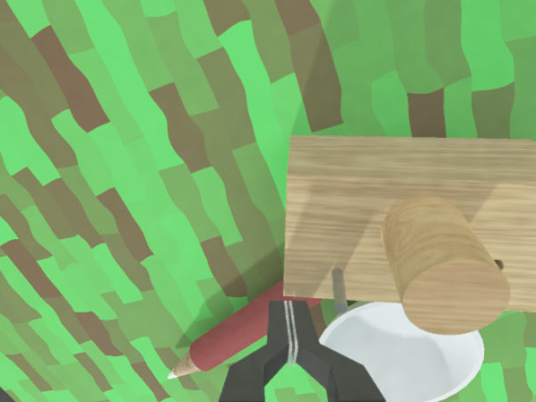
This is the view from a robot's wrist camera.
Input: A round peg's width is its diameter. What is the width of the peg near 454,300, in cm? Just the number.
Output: 2.7
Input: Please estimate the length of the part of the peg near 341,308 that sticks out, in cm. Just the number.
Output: 1.9
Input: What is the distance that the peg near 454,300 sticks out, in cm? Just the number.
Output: 3.5
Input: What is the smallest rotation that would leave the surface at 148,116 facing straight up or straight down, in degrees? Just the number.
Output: 0
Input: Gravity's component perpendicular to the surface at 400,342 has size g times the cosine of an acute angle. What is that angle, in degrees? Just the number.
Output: 0
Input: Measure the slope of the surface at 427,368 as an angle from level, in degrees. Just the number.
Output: 50
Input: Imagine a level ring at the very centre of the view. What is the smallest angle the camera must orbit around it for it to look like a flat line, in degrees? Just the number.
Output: 61
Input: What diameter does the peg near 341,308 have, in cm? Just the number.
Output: 0.4
